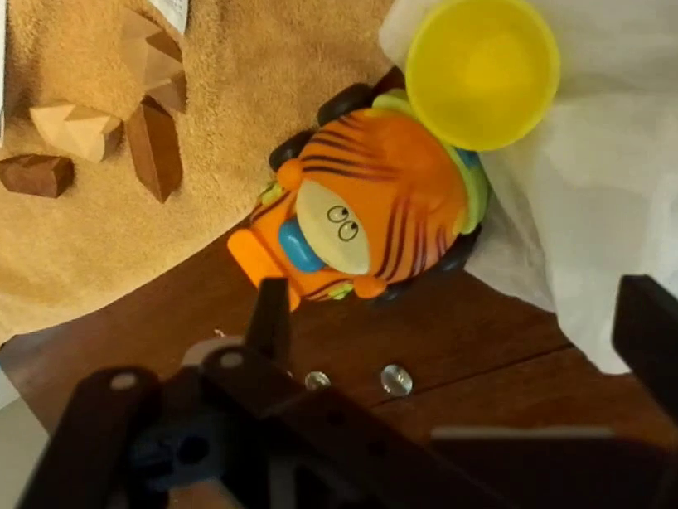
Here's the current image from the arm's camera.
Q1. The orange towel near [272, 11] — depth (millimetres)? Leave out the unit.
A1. 305

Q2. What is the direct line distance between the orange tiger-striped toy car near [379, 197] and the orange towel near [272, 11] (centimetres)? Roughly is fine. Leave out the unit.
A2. 12

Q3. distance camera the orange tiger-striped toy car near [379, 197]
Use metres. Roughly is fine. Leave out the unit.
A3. 0.25

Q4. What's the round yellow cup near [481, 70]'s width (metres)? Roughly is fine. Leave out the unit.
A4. 0.06

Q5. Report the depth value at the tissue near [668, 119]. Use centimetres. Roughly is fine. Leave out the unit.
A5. 22

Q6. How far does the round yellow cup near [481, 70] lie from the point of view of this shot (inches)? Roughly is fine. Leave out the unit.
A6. 9

